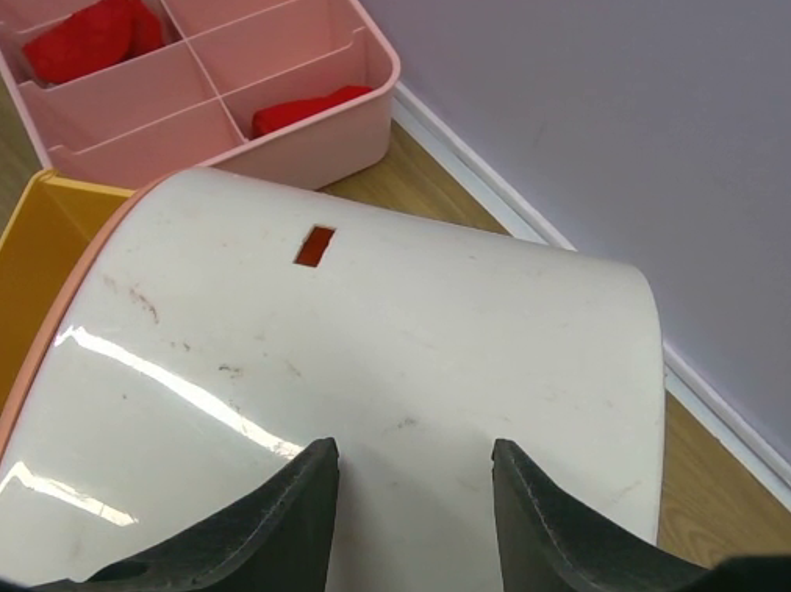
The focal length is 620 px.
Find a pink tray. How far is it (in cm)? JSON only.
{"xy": [204, 92], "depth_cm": 44.4}
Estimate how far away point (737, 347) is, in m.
0.392
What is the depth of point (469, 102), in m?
0.456
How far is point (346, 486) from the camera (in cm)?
15.1
